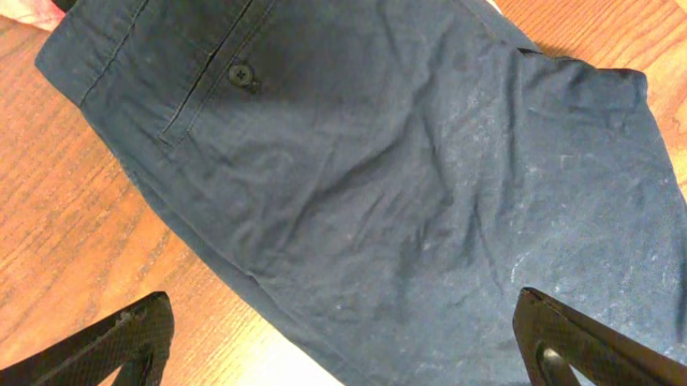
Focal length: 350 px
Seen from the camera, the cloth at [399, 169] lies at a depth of 25 cm.
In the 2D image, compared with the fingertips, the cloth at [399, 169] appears higher.
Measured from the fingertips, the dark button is 19 cm away.
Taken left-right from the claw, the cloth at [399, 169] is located 4 cm to the right.
